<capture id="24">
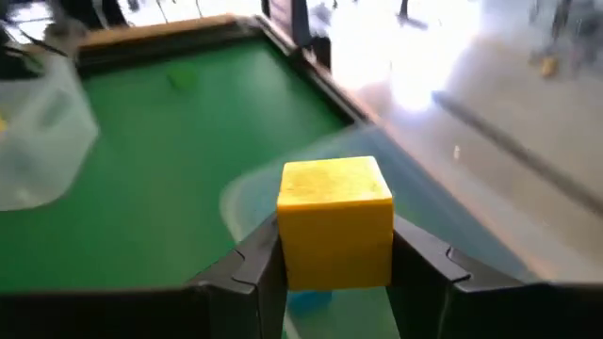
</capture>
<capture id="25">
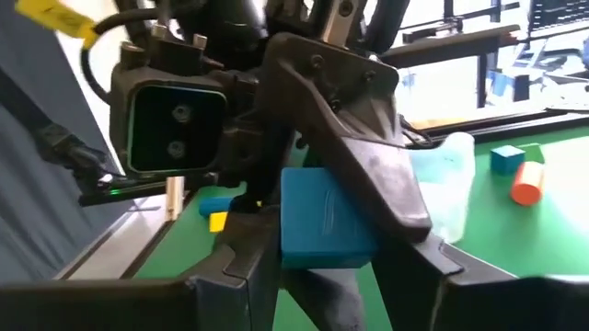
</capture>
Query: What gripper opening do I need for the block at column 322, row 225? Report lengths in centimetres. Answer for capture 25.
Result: I'd estimate 2.6 cm.
